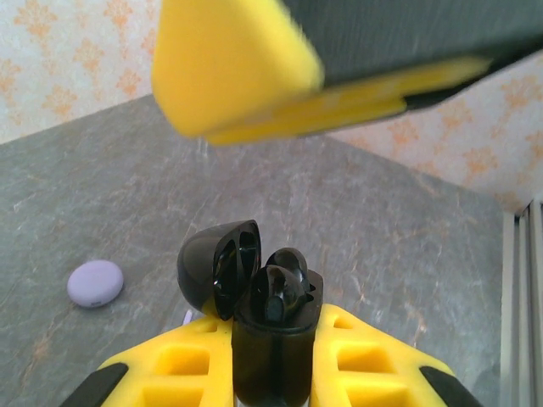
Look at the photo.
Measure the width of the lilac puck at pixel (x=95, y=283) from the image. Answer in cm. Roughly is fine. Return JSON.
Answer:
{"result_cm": 5}
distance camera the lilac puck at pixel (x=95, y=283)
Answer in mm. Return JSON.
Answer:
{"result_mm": 315}
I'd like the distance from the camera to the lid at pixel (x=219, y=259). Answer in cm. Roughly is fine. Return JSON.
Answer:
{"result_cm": 8}
